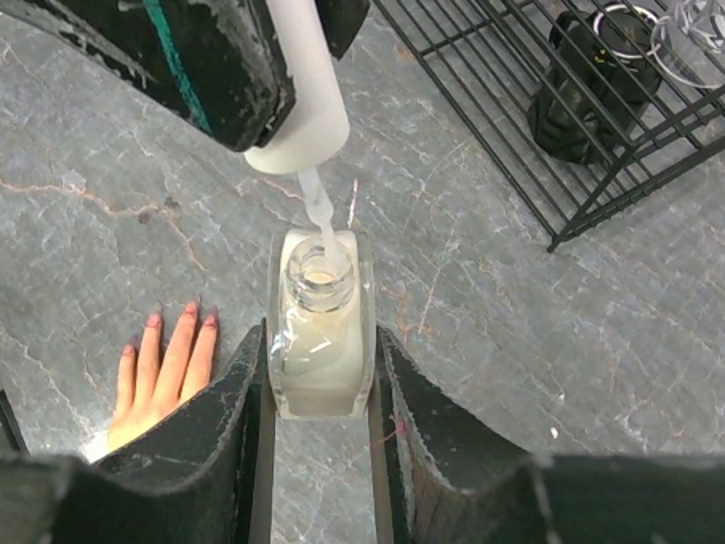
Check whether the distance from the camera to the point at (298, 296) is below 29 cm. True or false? true
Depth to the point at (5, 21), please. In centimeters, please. about 59.8 cm
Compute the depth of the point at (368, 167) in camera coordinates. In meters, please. about 0.544 m
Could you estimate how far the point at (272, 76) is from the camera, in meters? about 0.071 m
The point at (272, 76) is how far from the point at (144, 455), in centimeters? about 5.1 cm
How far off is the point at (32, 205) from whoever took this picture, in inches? about 21.1 in
